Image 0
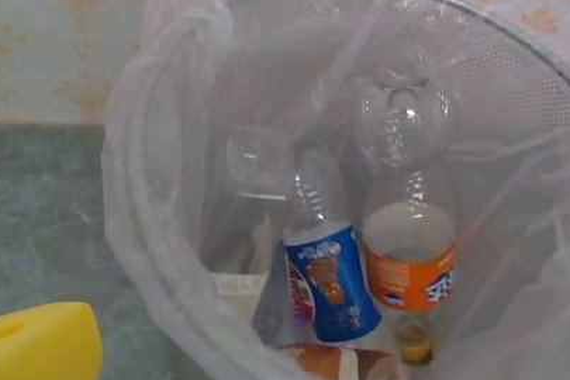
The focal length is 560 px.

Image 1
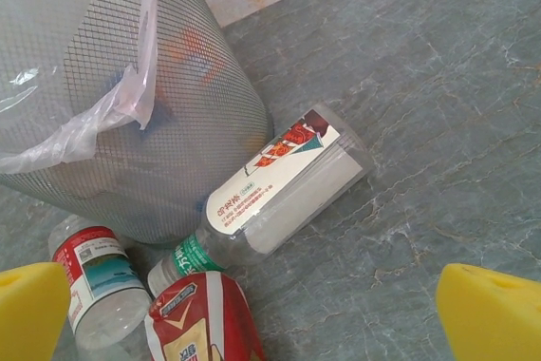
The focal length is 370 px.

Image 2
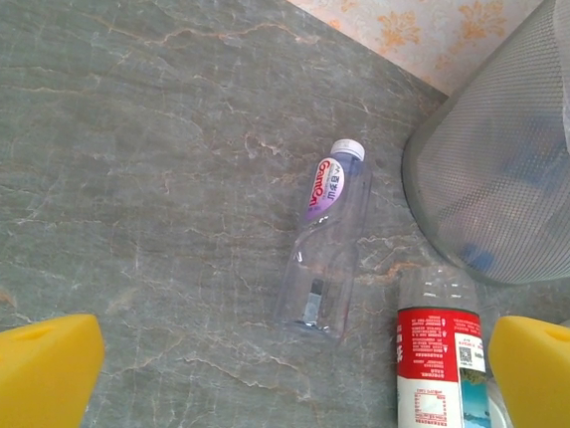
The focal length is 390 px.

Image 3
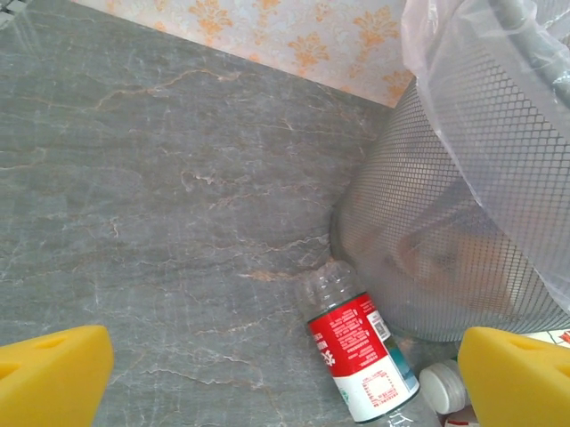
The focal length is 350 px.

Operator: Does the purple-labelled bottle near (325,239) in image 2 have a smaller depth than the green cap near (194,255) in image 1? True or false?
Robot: false
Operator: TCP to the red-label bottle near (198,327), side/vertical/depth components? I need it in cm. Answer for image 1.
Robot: 3.5 cm to the left / 14.1 cm down / 9.4 cm forward
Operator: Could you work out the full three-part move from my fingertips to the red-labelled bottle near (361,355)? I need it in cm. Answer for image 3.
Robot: 6.3 cm to the right / 15.8 cm down / 13.9 cm forward
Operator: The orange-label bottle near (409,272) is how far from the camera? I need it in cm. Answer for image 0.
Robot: 39.5 cm
